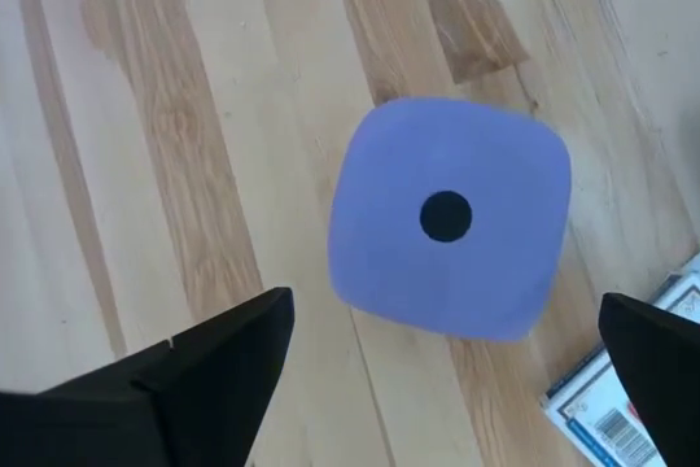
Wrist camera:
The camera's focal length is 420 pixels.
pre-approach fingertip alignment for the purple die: Right: 0.4 cm, up: 2.0 cm
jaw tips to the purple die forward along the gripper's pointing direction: 3.8 cm
